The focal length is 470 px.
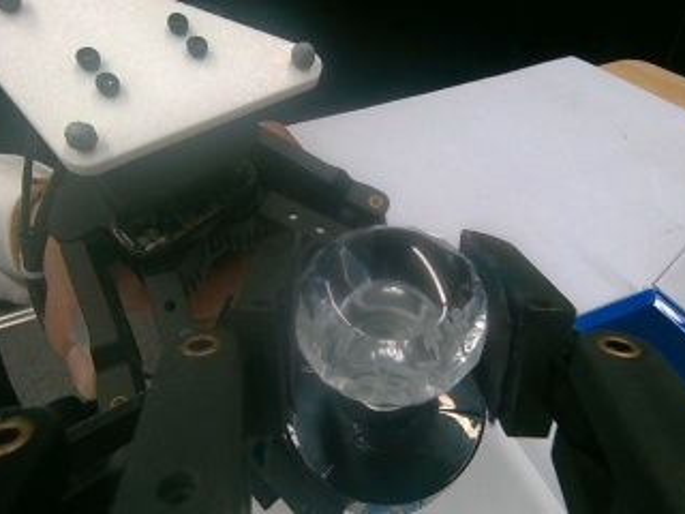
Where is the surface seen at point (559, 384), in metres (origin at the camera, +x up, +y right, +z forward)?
(-0.021, 0.035, 0.075)

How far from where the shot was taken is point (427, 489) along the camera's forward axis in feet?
0.304

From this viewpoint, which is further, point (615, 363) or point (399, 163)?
point (399, 163)

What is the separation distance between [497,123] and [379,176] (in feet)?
0.463

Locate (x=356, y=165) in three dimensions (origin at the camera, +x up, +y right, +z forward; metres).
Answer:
(0.080, 0.012, 0.412)

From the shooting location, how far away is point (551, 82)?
0.499 m

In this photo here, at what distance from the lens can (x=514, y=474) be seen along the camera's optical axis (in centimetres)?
21.3

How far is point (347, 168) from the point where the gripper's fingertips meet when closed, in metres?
0.310

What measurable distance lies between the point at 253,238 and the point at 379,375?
0.299ft

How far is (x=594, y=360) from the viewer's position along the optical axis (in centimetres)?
6.7

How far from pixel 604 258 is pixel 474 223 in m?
0.089

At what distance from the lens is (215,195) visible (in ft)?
0.479

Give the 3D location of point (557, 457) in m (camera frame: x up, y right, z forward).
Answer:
(-0.032, 0.034, 0.074)

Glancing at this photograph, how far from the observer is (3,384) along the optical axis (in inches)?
15.39

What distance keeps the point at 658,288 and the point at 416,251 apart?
23.9cm

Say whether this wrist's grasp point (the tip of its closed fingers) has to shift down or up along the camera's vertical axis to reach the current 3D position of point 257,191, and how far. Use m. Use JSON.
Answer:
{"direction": "up", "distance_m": 0.028}

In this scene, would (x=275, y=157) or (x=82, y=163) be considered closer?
(x=82, y=163)

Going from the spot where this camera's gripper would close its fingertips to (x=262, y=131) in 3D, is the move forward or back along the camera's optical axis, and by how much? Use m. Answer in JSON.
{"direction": "forward", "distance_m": 0.048}

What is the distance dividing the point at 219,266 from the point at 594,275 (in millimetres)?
244

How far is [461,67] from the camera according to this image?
1.222 metres

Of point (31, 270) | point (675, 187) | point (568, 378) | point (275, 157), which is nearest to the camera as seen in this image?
point (568, 378)

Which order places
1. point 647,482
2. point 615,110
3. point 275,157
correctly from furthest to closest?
1. point 615,110
2. point 275,157
3. point 647,482

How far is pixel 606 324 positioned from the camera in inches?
9.95

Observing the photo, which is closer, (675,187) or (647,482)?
(647,482)

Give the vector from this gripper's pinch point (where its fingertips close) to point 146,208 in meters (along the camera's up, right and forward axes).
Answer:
(0.021, -0.067, 0.026)

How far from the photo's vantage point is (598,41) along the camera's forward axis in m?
1.316
